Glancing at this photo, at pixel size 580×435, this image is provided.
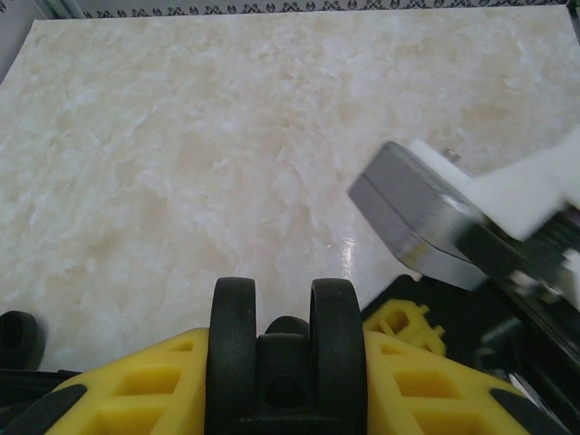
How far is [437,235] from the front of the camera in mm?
93

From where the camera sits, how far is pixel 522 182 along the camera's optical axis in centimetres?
8.6

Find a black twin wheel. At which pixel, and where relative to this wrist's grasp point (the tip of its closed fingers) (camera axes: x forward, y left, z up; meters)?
[286,348], offset (-0.004, 0.000, 0.002)

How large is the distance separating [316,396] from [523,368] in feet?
0.336

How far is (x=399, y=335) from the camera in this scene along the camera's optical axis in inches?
5.93

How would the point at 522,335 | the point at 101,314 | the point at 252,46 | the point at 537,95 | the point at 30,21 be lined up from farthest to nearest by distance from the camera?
the point at 30,21 → the point at 252,46 → the point at 537,95 → the point at 101,314 → the point at 522,335

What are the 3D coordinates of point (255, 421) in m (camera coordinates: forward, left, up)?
(0.075, 0.006, -0.043)

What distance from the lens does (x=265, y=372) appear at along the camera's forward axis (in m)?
0.084

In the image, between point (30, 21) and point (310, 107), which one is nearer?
point (310, 107)

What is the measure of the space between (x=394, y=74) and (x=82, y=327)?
1.345 ft

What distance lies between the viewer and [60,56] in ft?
1.561

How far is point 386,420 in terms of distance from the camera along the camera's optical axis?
61mm

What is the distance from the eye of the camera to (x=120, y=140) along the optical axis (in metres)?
0.402

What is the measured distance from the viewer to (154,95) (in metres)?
0.426

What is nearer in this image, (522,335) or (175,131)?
(522,335)

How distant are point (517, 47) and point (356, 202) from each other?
412mm

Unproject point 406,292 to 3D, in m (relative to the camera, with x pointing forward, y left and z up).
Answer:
(0.158, -0.054, -0.032)

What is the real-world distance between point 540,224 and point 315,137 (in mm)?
304
